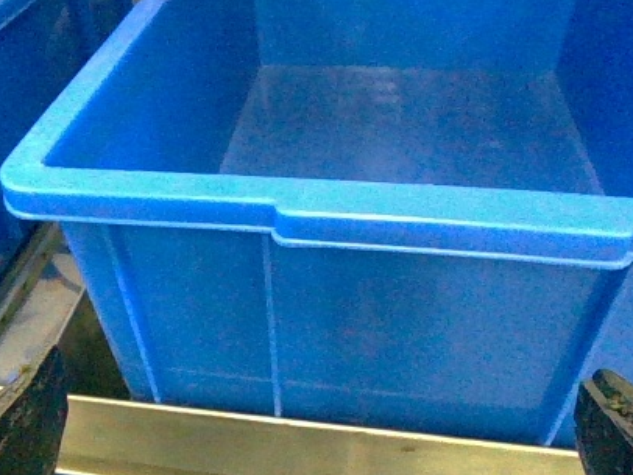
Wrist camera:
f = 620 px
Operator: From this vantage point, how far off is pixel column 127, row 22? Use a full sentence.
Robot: The photo places pixel column 127, row 22 at a depth of 14.4in.
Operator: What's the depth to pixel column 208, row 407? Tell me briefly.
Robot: Pixel column 208, row 407 is at a depth of 13.4in.
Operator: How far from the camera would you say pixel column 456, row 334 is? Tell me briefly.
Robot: Pixel column 456, row 334 is at a depth of 10.6in.
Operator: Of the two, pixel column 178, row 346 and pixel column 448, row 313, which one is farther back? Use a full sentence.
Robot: Between pixel column 448, row 313 and pixel column 178, row 346, the one that lies farther from the camera is pixel column 178, row 346.
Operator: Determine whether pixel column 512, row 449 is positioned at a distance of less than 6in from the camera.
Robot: Nope
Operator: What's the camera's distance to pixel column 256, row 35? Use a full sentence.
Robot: The z-distance from the camera to pixel column 256, row 35 is 26.3in.
